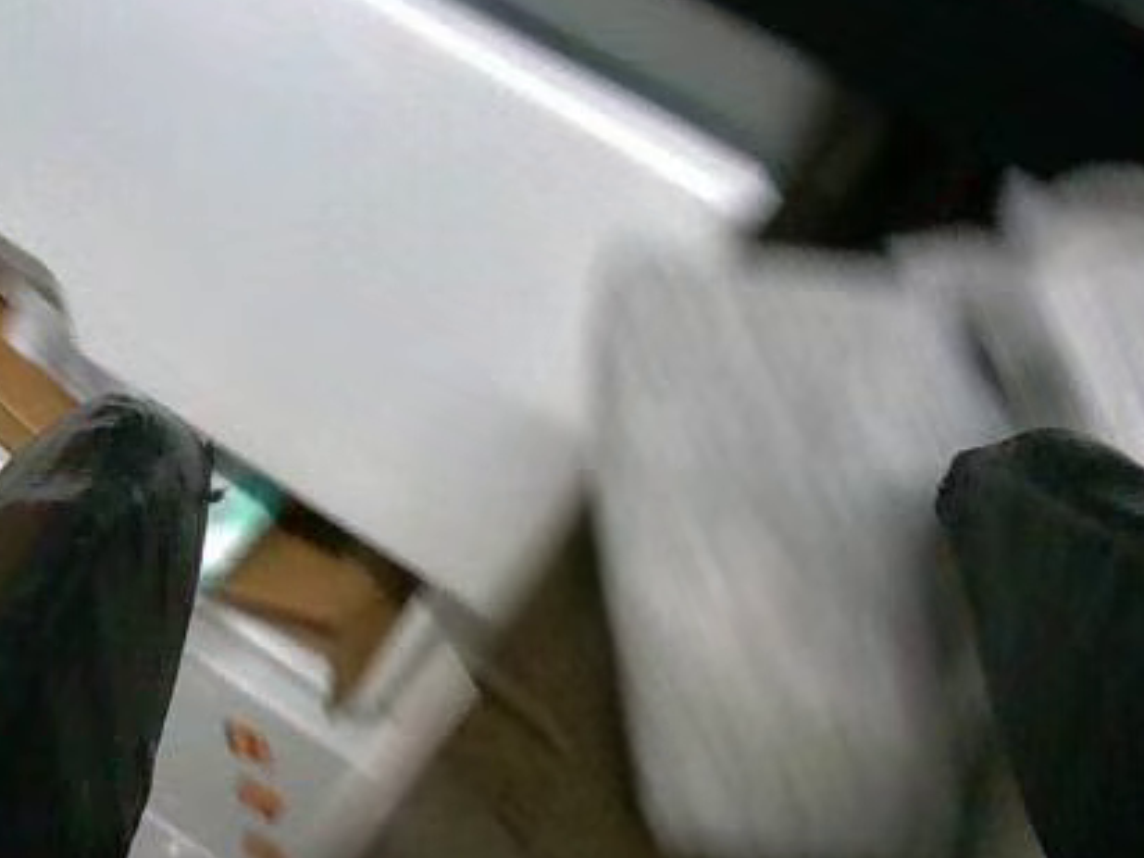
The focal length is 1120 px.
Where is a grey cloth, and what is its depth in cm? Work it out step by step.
Position in the image: (789, 404)
Endpoints: (603, 556), (932, 581)
Span in pixels = √((932 - 603)² + (581 - 556)²) = 330 px
Physical span ≈ 3.5 cm
Distance = focal length × physical span / span in pixels = 1120 × 3.5 / 330 = 11.9 cm
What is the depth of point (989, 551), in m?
0.09
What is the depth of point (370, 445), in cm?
30.4
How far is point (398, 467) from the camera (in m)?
0.30
